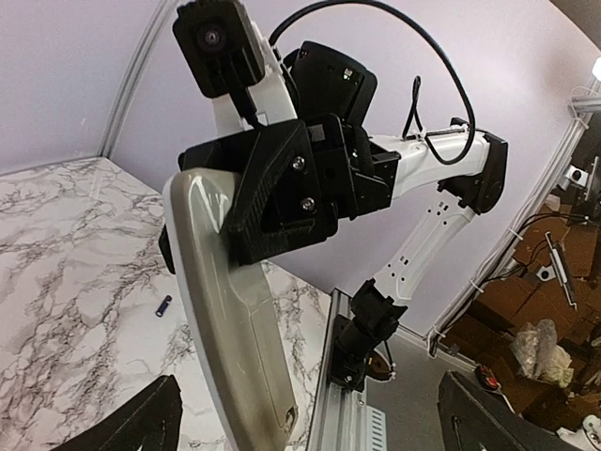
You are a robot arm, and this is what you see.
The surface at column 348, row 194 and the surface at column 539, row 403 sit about 2777 millimeters from each other.
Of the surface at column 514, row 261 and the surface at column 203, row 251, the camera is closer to the surface at column 203, row 251.
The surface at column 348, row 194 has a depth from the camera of 182 millimeters.
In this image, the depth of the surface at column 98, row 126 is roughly 673 millimeters.
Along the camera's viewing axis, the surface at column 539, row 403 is 1778 millimeters out.
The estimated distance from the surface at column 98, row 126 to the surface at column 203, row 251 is 816 millimeters.
